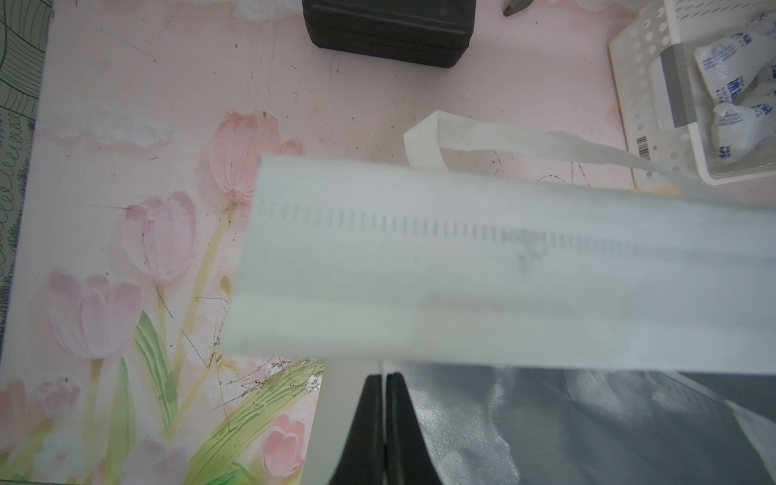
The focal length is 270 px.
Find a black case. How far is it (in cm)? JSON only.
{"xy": [413, 31], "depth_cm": 29.6}
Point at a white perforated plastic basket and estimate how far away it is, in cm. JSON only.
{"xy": [667, 105], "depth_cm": 30.9}
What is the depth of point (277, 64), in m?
0.338
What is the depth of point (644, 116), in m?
0.337
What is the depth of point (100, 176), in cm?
31.8
